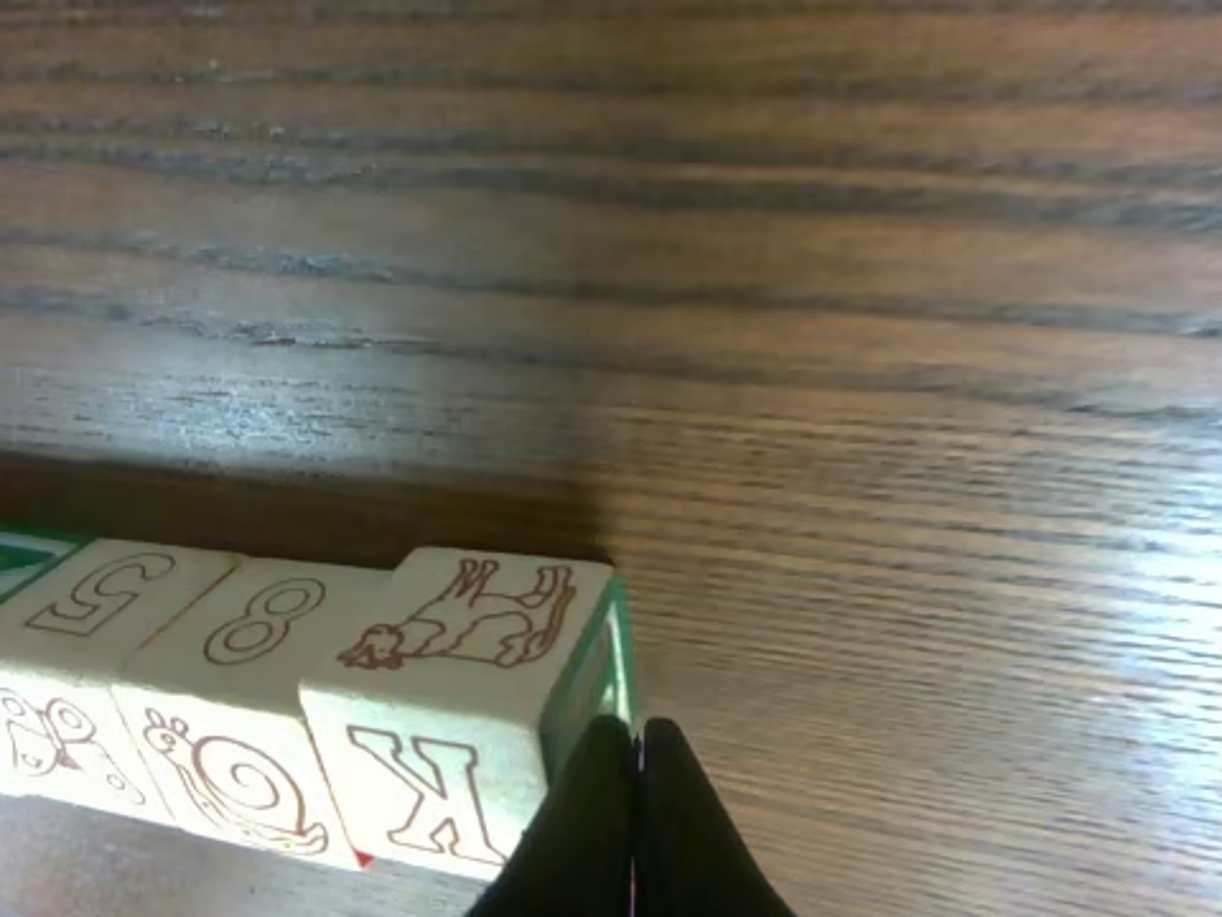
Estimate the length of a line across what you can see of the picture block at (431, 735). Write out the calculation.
Physical size ≈ 4.4 cm
Edges: (350, 832), (577, 564)
Size in pixels = √((577 − 350)² + (832 − 564)²) = 351 px
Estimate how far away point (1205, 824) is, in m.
0.10
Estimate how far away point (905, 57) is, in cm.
7.5
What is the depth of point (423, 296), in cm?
10.0
